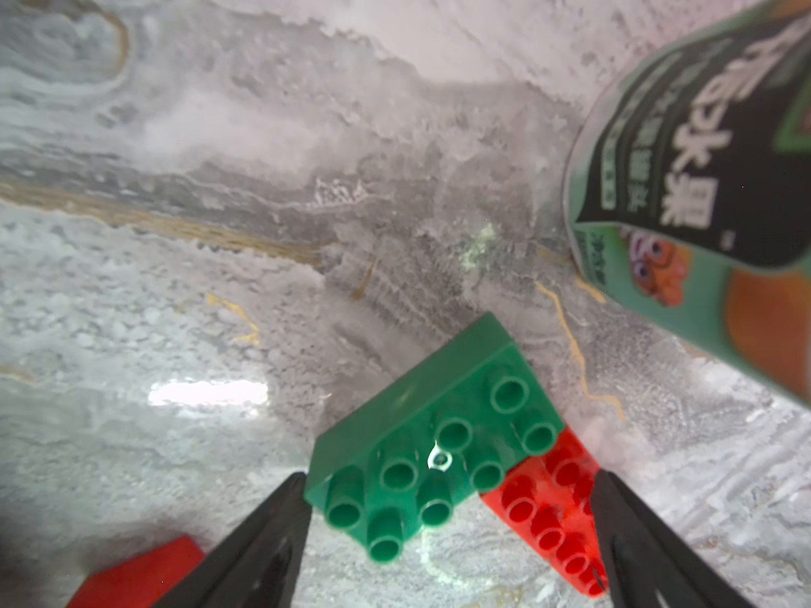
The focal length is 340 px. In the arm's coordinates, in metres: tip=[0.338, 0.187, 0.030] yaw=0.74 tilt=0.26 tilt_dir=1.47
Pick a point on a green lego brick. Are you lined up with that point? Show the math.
Green lego brick: pixel (435, 447)
Where the gripper would land: (450, 492)
Offset right in the picture ≈ -0.005 m
Offset up in the picture ≈ 0.017 m
Picture right, in the arm's axes = (cos(yaw), sin(yaw)) = (cos(0.74), sin(0.74)) = (0.738, 0.674)
Picture up, in the arm's axes = (-sin(yaw), cos(yaw)) = (-0.674, 0.738)
Move = offset right × picture right + offset up × picture up = -0.005 × (0.738, 0.674) + 0.017 × (-0.674, 0.738) = (-0.015, 0.009) m
Goal = tip + move = (0.338, 0.187) + (-0.015, 0.009) = (0.323, 0.196) m
Length of the move = √((-0.015)² + 0.009²) = 0.017 m
Lined up (within 0.02 m)? 0.017 < 0.02, so yes
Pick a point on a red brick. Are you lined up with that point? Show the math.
Red brick: pixel (546, 506)
Where the gripper would land: (450, 492)
Offset right in the picture ≈ 0.033 m
Offset up in the picture ≈ -0.018 m
Picture right, in the arm's axes = (cos(yaw), sin(yaw)) = (cos(0.74), sin(0.74)) = (0.738, 0.674)
Picture up, in the arm's axes = (-sin(yaw), cos(yaw)) = (-0.674, 0.738)
Move = offset right × picture right + offset up × picture up = 0.033 × (0.738, 0.674) + (-0.018) × (-0.674, 0.738) = (0.036, 0.009) m
Goal = tip + move = (0.338, 0.187) + (0.036, 0.009) = (0.374, 0.196) m
Length of the move = √(0.036² + 0.009²) = 0.037 m
Lined up (within 0.02 m)? 0.037 ≥ 0.02, so no
